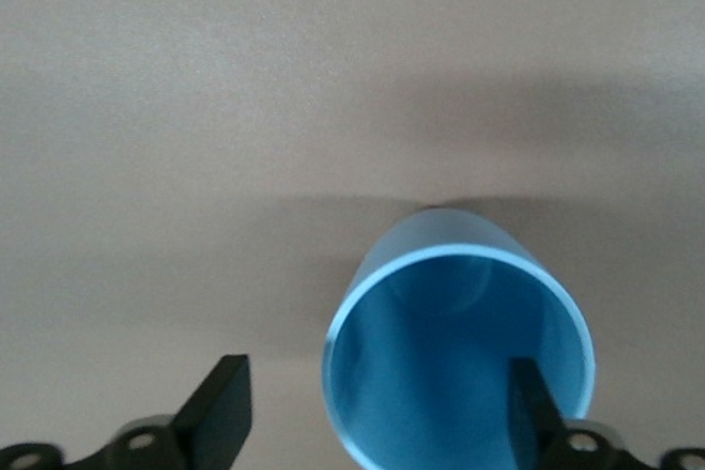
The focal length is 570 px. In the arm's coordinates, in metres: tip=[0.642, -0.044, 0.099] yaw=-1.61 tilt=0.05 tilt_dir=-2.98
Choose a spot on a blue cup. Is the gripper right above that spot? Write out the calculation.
Blue cup: pixel (448, 298)
Spot straight below the gripper: (383, 349)
Offset right in the image ≈ 0.026 m
Offset up in the image ≈ 0.001 m
Image right, in the arm's axes = (cos(yaw), sin(yaw)) = (cos(-1.61), sin(-1.61)) = (-0.039, -0.999)
Image up, in the arm's axes = (-sin(yaw), cos(yaw)) = (0.999, -0.039)
Move = offset right · image right + offset up · image up = 0.026 · (-0.039, -0.999) + 0.001 · (0.999, -0.039) = (0.000, -0.026) m
Target = tip + move = (0.642, -0.044) + (0.000, -0.026) = (0.642, -0.070) m
Length of the move = √(0.000² + (-0.026)²) = 0.026 m
Lined up (within 0.02 m)? 0.026 ≥ 0.02, so no
